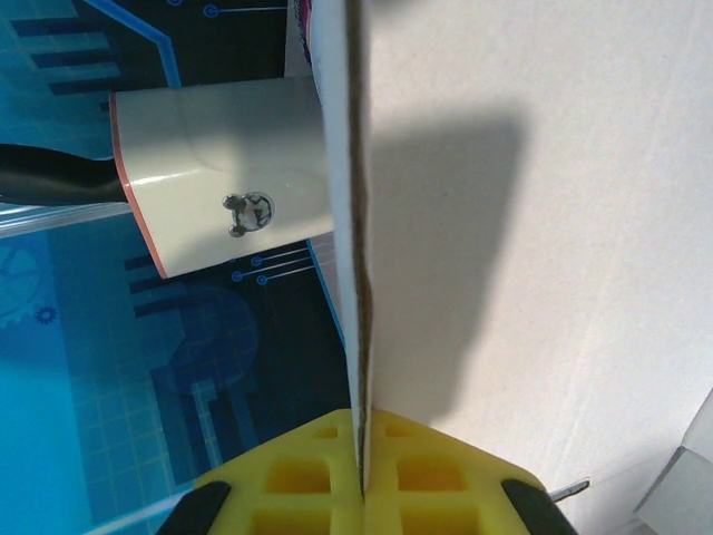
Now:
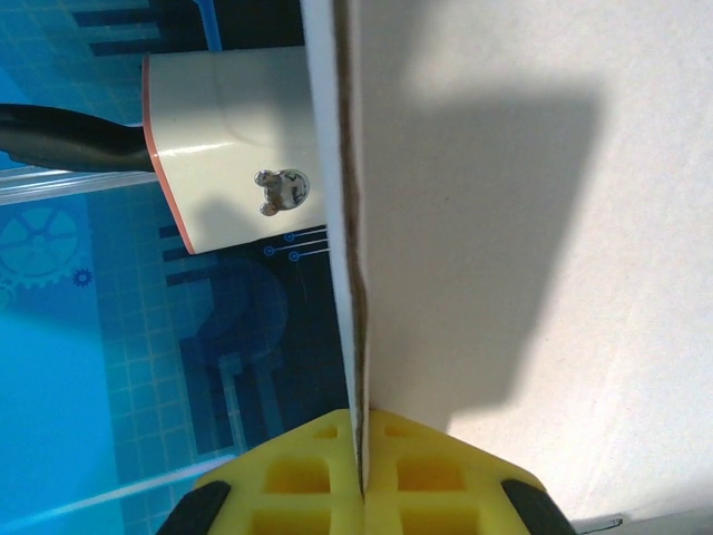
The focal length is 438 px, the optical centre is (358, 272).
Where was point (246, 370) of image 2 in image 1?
[220, 395]
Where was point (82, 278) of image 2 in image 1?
[46, 315]
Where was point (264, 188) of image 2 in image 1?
[232, 211]
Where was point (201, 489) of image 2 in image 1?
on the gripper
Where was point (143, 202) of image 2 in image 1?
[106, 235]
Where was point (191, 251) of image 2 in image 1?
[164, 276]
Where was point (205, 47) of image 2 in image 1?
[165, 84]
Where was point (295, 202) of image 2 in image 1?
[259, 224]
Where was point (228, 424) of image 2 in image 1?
[205, 451]
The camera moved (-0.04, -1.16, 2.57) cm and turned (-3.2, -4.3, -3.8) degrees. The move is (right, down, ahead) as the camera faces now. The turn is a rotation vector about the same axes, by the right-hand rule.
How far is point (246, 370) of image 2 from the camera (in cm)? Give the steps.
In image 1: (220, 395)
Lens distortion: small
With the camera's turn undone = (220, 395) rotated by (3.2, 4.3, 3.8) degrees = (250, 359)
Shift in y = 359 - 370 = -11 px
Pixels from centre = 359 - 272 = 87 px
Depth = (focal length · move down - pixels from centre · move ahead) / shift = (438 · (-1.16) - 87 · 2.57) / (-11) = (-508.08 - 223.59) / (-11) = -731.67 / (-11) = 66.5 cm
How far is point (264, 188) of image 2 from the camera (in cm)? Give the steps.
In image 1: (232, 211)
Lens distortion: small
With the camera's turn undone = (232, 211) rotated by (3.2, 4.3, 3.8) degrees = (271, 180)
Shift in y = 180 - 188 = -8 px, too small to triangulate
Estimated depth ≈ 33.5 cm
